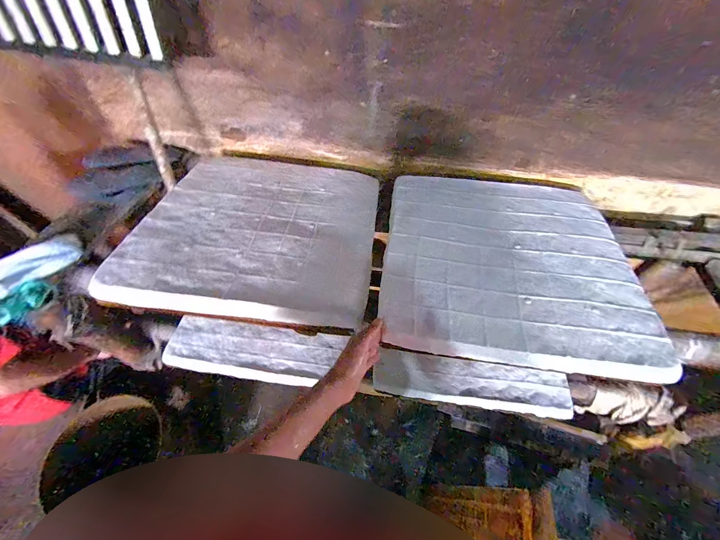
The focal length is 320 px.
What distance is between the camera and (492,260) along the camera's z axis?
2.242 ft

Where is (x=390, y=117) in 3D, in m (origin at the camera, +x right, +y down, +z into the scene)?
(0.078, -0.393, 0.823)

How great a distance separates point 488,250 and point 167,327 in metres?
0.954

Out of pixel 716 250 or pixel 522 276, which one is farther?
pixel 716 250

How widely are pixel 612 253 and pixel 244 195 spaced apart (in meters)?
0.875

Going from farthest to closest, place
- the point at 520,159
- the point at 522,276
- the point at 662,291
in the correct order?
the point at 662,291, the point at 520,159, the point at 522,276

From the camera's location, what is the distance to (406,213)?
0.776m

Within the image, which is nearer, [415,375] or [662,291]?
[415,375]

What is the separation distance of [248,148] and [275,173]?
164 millimetres

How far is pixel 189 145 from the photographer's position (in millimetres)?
1019

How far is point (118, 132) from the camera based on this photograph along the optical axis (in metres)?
1.004

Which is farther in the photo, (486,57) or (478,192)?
(478,192)

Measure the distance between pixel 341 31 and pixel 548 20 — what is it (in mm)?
420

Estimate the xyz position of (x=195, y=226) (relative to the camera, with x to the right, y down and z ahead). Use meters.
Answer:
(-0.368, -0.098, 0.716)

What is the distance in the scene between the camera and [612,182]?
33.84 inches

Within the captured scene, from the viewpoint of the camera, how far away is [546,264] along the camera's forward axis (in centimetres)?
68.3

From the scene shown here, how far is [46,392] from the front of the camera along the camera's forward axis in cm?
92.6

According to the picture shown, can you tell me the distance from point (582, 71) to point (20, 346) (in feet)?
4.600

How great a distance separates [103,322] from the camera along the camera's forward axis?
2.598 feet

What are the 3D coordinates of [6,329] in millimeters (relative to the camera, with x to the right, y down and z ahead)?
(-748, 126, 677)

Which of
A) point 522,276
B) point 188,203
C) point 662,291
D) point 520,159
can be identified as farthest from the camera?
point 662,291

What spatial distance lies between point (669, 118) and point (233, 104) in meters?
1.065

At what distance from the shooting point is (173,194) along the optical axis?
2.588 feet
